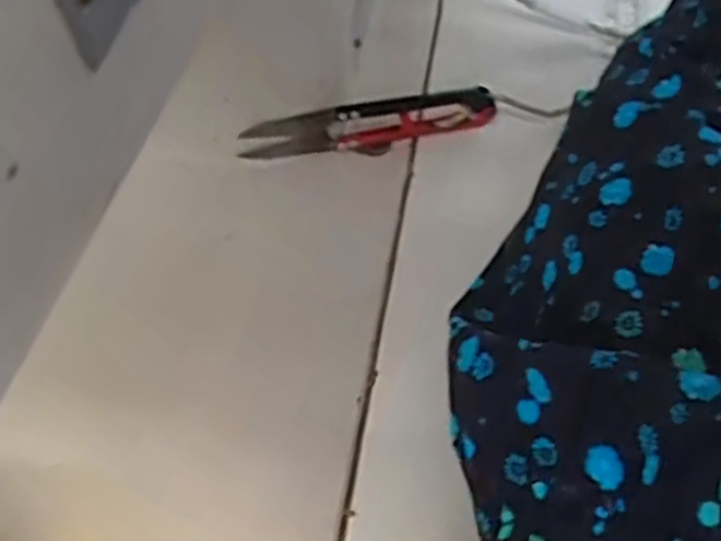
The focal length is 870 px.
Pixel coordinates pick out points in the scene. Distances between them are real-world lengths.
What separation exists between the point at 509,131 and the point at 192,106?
132 millimetres

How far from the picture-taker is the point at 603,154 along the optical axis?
0.941ft

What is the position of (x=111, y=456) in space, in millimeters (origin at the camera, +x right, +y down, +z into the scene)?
(-84, 63, 293)

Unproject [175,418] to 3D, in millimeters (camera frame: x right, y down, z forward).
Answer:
(-66, 53, 310)

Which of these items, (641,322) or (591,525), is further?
(641,322)

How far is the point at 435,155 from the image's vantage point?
0.364 m

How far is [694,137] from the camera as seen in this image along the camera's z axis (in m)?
0.264

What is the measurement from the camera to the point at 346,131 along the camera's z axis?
1.174ft

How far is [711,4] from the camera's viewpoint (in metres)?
0.297

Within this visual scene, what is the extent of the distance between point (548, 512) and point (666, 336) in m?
0.062

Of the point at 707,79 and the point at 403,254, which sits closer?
the point at 707,79

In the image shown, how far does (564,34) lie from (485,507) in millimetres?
243

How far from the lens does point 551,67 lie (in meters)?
0.409

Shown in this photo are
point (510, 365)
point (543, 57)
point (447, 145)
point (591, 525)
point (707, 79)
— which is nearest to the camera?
point (591, 525)

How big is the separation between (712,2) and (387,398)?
0.175m

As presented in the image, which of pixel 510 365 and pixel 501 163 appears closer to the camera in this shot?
pixel 510 365

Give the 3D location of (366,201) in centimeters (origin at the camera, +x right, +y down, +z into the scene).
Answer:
(0.2, -2.8, 35.7)

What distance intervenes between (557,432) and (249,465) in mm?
116

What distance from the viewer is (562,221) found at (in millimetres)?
288

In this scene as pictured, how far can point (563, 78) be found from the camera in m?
0.412

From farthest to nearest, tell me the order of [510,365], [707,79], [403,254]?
[403,254] → [707,79] → [510,365]

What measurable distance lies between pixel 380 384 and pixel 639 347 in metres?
0.092

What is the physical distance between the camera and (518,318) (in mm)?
293
